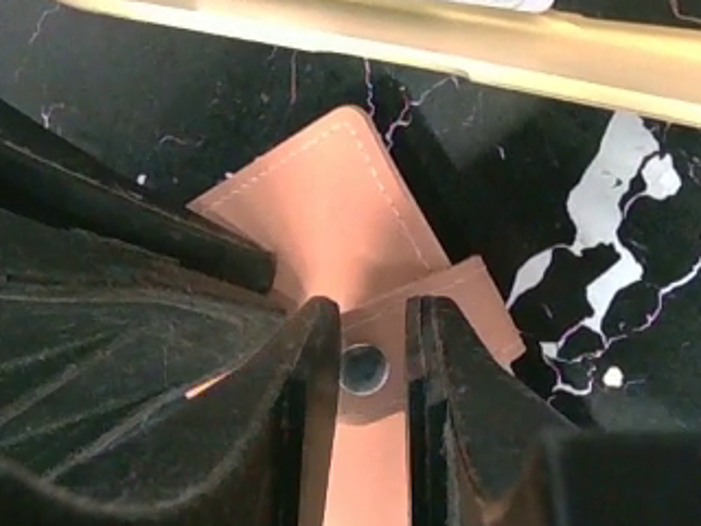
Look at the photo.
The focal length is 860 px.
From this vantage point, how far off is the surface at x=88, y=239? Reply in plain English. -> 137 mm from the camera.
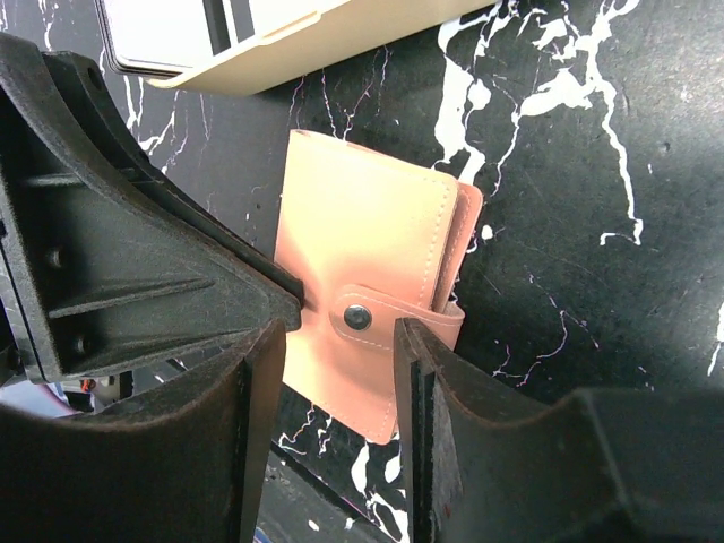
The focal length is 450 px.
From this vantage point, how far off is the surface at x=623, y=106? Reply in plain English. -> 117 mm from the camera.
